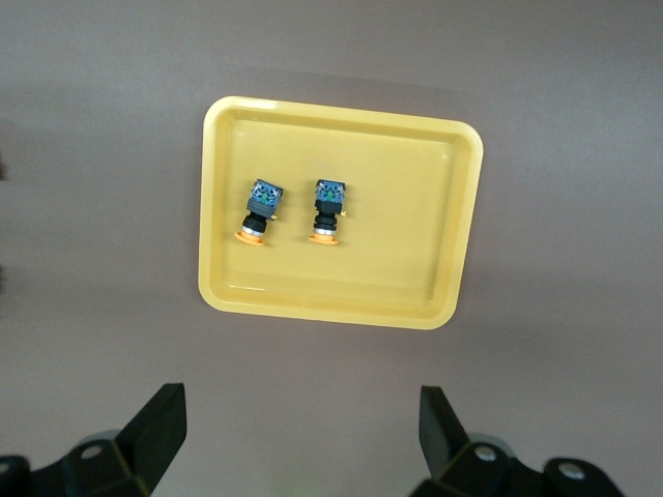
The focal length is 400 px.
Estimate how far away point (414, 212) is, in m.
0.525
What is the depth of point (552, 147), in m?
0.509
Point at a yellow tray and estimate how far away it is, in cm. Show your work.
Pixel: (408, 168)
Edges: (201, 200), (468, 228)
Span in pixels = sqrt((468 - 201)^2 + (228 - 200)^2) = 268 px
True span ≈ 33.7 cm
Distance from the camera = focal length * true span / span in pixels = 400 * 33.7 / 268 = 50.3 cm
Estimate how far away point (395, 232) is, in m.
0.531
